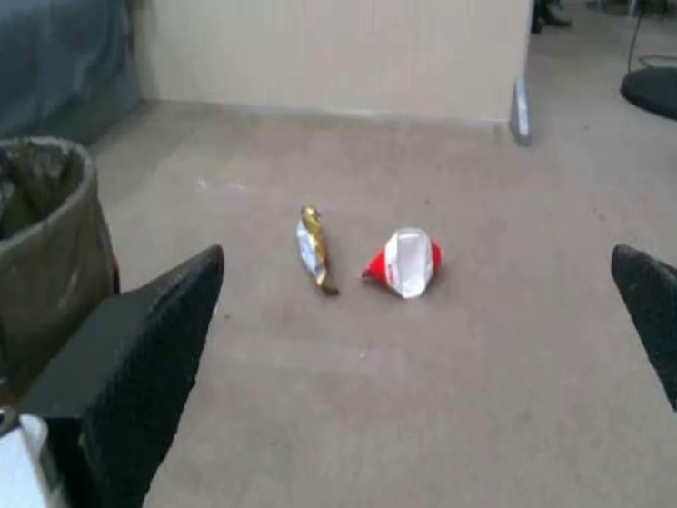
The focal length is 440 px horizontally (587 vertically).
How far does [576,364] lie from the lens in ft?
2.18

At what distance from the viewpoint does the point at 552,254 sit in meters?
0.88

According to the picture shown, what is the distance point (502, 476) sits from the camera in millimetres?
541

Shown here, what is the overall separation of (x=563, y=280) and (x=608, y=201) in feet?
1.08

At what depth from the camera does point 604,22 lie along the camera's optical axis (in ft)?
8.15

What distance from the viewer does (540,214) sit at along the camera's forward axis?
98.7cm

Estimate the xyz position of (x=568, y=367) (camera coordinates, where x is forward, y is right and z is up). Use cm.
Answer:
(66.2, 35.8, -13.3)

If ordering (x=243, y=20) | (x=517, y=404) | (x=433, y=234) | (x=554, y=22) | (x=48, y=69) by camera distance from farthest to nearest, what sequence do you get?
1. (x=554, y=22)
2. (x=243, y=20)
3. (x=48, y=69)
4. (x=433, y=234)
5. (x=517, y=404)

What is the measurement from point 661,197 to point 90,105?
1.53 metres

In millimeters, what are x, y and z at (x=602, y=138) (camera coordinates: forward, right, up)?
(1293, 806, 266)

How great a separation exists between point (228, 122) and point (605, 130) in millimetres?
1185

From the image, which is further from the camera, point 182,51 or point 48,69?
point 182,51

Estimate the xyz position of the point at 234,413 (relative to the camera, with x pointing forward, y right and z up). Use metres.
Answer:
(0.633, -0.142, -0.165)

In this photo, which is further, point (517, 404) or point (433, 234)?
point (433, 234)

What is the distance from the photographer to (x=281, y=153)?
1.24 m

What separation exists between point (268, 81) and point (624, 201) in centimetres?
111.0

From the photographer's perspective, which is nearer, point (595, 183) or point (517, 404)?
point (517, 404)

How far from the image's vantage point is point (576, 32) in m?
2.29

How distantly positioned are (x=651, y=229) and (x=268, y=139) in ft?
3.25

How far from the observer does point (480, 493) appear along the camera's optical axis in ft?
1.73

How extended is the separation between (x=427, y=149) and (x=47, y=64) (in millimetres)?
980

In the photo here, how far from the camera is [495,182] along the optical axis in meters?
1.10

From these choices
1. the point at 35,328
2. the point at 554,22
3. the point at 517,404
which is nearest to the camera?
the point at 35,328
